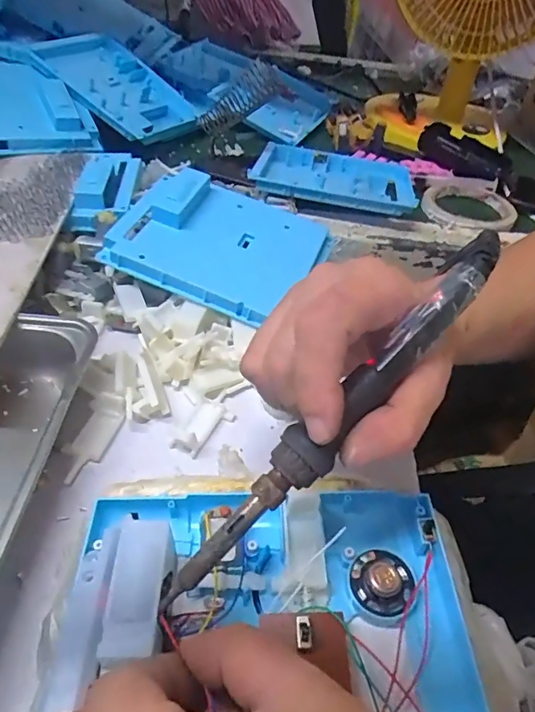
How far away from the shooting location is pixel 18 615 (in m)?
0.237

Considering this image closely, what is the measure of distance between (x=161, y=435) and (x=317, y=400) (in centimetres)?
16.7

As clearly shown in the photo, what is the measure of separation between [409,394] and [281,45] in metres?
0.867

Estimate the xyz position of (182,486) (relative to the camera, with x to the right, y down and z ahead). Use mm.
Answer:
(-43, 65, 246)

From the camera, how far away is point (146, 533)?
199mm

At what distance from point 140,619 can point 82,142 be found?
0.475 m

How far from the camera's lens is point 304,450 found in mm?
184

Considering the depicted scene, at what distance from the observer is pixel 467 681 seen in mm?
201

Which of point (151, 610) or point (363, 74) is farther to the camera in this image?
point (363, 74)

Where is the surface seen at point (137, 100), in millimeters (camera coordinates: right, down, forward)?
(-152, -299, 574)

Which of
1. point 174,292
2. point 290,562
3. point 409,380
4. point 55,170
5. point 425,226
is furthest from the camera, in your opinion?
point 425,226

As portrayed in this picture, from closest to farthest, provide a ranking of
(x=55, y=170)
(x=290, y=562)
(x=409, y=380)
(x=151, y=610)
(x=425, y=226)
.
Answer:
1. (x=151, y=610)
2. (x=409, y=380)
3. (x=290, y=562)
4. (x=55, y=170)
5. (x=425, y=226)

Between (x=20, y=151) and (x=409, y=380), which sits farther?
(x=20, y=151)

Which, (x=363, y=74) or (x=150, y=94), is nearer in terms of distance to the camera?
(x=150, y=94)

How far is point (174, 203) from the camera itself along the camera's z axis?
0.380m

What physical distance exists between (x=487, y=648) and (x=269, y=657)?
0.386ft

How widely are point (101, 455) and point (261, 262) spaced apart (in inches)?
7.72

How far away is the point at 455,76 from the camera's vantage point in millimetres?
645

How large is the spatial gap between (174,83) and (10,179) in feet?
1.122

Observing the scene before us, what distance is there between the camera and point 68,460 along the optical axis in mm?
290

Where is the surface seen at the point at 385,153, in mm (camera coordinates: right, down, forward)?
(144, -247, 599)

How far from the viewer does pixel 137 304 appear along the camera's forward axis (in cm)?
35.8

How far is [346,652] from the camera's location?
196 mm
